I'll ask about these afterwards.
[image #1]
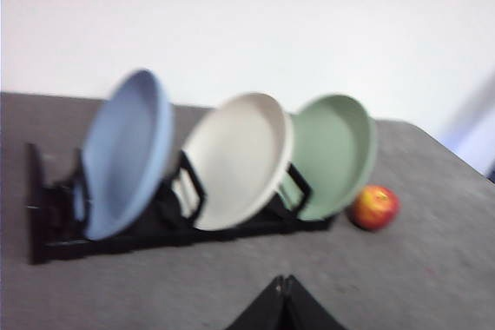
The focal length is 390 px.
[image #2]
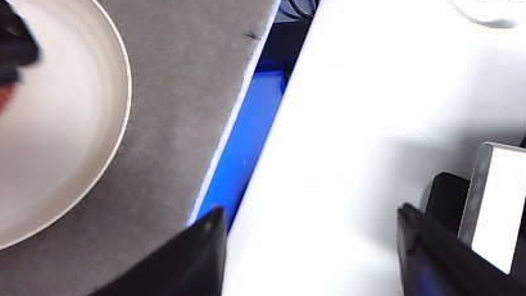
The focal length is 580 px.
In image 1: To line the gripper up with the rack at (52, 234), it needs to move 252 millimeters left.
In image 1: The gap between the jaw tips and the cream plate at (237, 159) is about 423 millimeters.
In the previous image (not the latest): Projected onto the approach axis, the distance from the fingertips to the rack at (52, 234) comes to 279 millimeters.
